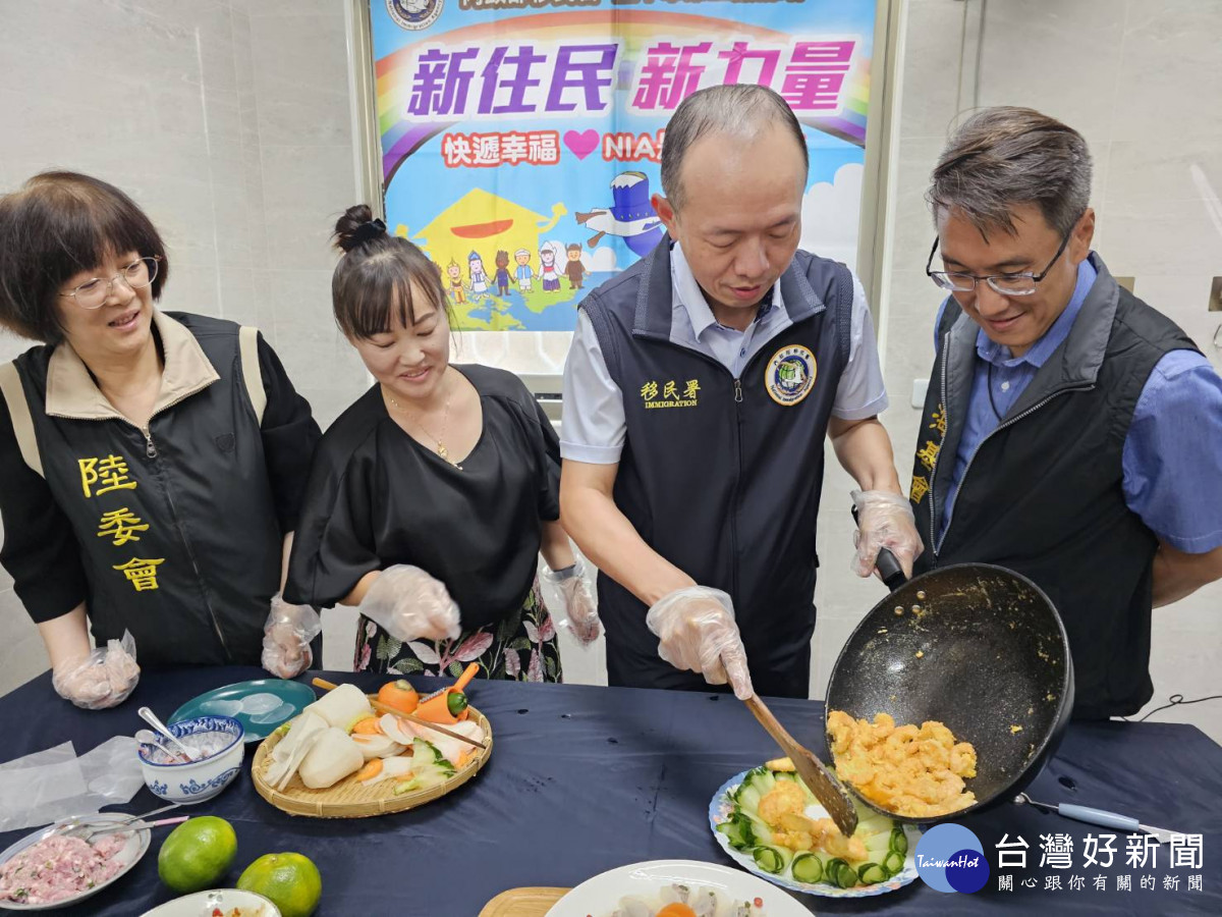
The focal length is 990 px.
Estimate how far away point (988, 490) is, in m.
1.443
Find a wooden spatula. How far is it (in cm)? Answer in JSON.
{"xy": [809, 769], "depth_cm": 112.1}
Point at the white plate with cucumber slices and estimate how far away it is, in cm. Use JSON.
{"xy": [817, 862], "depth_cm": 107.3}
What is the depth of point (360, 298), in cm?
152.6
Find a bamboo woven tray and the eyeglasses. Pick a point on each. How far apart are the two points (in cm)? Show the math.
Bamboo woven tray: pixel (353, 790), depth ≈ 121.6 cm
Eyeglasses: pixel (995, 279), depth ≈ 131.9 cm
Offset across the image ≈ 104.7 cm
Depth offset = 131.9 - 121.6 = 10.3 cm
Total distance = √(offset across the image² + depth offset²) = √(104.7² + 10.3²) = 105.2 cm
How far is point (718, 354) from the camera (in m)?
1.477
